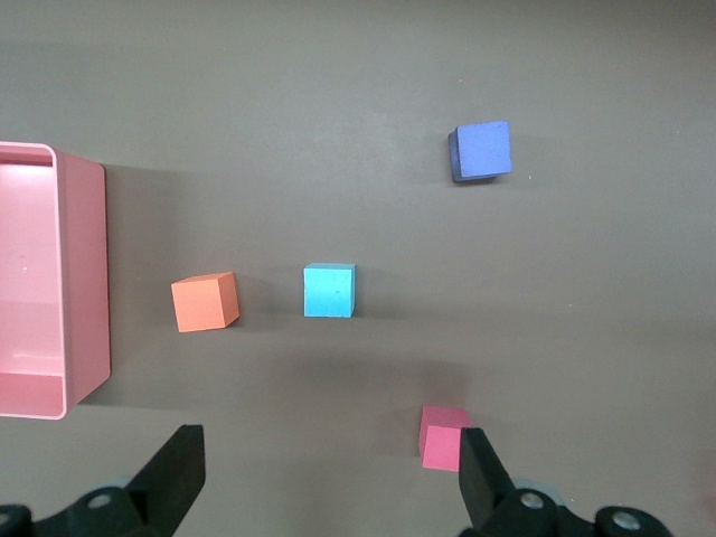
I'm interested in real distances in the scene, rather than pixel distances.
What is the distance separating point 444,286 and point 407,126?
214 mm

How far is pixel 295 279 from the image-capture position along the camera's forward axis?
58.7cm

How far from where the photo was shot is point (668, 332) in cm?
58.1

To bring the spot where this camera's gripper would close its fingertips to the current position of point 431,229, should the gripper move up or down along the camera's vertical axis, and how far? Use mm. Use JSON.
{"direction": "up", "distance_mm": 119}

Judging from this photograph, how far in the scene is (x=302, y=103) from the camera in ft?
1.82

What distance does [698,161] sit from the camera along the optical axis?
55.0 cm

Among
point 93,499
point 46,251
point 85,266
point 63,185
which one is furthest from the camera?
point 46,251

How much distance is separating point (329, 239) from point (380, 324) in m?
0.14

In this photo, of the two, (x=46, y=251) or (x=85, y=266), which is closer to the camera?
(x=85, y=266)

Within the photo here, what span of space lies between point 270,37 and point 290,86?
65 mm

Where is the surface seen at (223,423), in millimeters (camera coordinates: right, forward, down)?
(-198, 619, 215)

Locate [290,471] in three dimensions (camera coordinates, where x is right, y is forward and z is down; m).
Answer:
(-0.103, 0.626, 0.288)

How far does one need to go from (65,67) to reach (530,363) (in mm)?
731

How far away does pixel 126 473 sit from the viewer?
24.97 inches

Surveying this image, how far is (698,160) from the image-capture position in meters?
0.55

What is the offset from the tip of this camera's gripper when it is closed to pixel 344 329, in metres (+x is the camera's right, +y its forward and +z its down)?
(-0.014, 0.431, 0.015)

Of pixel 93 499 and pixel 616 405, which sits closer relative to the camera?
pixel 93 499

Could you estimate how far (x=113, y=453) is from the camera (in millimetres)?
631

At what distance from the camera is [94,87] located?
1.838 feet

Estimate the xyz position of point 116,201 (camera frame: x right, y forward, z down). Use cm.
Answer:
(-32.9, 58.0, -9.6)

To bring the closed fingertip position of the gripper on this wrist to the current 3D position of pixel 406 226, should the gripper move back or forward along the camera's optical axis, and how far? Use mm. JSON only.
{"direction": "forward", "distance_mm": 409}

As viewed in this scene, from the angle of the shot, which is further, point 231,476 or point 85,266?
point 231,476

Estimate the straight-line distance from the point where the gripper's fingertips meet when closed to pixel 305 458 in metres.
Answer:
0.51

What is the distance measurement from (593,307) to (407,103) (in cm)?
36.5

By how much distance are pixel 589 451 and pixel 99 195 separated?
0.75 m

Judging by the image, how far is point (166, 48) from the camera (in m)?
0.55

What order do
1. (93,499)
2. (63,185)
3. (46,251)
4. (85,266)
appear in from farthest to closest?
1. (46,251)
2. (85,266)
3. (63,185)
4. (93,499)
